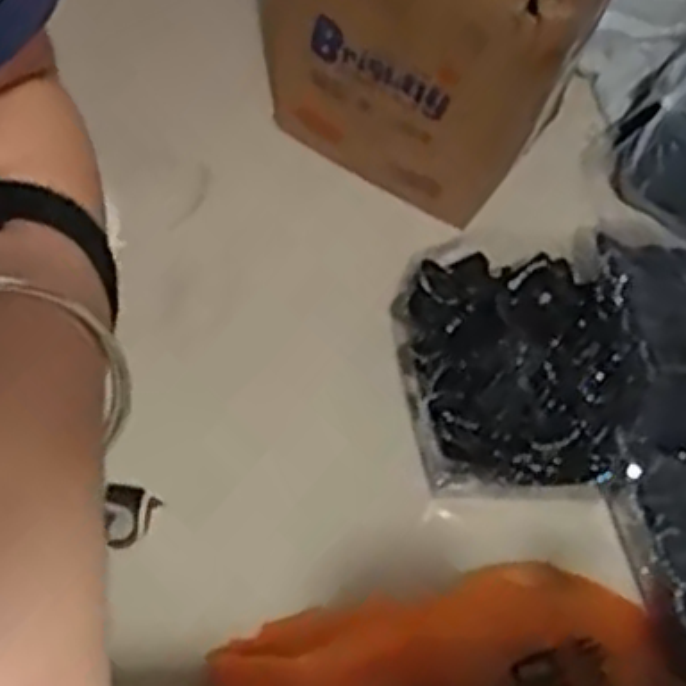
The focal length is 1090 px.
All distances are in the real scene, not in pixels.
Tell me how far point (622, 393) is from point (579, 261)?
18.5 centimetres

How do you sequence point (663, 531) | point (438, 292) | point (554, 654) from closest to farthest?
point (554, 654) → point (663, 531) → point (438, 292)

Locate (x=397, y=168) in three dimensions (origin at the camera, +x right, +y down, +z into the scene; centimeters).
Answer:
(6.3, -20.4, 130.3)

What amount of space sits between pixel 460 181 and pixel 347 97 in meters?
0.165

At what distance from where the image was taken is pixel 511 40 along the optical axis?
1.117m

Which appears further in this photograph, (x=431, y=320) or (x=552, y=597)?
(x=431, y=320)

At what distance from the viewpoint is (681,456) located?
1.122m

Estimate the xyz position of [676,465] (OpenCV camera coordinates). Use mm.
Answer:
(335, 124, 1118)

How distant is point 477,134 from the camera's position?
1.200 metres

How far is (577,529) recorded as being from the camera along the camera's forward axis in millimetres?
1168

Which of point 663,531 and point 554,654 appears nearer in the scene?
point 554,654

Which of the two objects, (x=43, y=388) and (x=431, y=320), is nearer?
(x=43, y=388)

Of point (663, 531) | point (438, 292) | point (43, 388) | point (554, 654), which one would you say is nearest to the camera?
point (43, 388)

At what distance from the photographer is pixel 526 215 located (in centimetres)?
134.2

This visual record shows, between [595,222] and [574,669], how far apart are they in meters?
0.575

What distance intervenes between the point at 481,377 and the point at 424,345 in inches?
3.02

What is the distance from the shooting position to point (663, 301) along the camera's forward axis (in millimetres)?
1195

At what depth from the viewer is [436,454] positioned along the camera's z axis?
44.00 inches

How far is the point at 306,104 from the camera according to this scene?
134.4 cm

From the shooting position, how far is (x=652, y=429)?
3.725 feet

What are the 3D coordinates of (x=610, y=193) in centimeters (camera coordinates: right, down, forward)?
(33.8, -18.9, 141.8)

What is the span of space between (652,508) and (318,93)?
608 mm

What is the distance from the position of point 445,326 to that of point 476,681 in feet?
1.249
